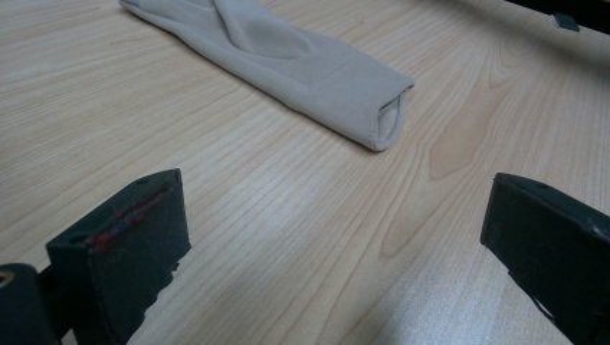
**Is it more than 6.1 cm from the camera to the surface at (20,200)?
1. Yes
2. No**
1.

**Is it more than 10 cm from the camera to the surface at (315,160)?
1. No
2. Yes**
2.

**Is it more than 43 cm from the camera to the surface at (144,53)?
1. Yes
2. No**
2.

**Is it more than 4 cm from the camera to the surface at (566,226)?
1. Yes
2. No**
1.

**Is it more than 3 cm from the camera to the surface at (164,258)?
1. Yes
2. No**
1.

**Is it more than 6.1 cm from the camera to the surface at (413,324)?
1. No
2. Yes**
2.

